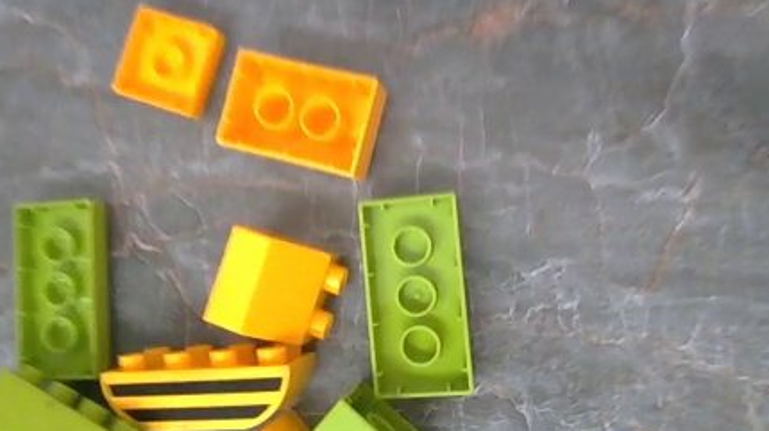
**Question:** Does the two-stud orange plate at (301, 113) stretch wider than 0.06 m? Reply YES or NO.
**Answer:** NO

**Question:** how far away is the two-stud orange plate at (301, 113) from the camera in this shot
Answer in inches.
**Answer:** 9 in

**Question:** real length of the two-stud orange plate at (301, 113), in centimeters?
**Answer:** 5 cm

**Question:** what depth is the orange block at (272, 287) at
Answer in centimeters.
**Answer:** 22 cm

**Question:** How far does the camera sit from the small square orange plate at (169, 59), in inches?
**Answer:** 10 in

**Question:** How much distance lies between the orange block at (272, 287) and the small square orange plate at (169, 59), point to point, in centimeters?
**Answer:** 9 cm

